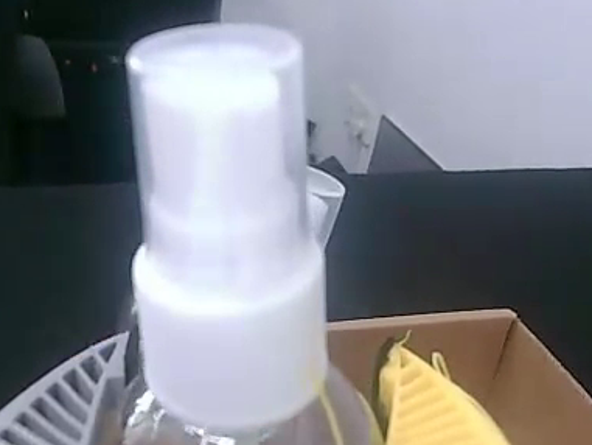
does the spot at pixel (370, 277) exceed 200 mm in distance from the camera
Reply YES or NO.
YES.
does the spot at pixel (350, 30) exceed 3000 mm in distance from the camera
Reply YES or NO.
NO.
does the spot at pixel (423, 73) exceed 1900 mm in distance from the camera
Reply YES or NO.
NO.
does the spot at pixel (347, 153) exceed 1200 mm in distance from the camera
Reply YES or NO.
YES.
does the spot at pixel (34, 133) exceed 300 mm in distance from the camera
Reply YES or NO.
YES.
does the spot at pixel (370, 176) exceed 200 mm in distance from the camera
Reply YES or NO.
YES.
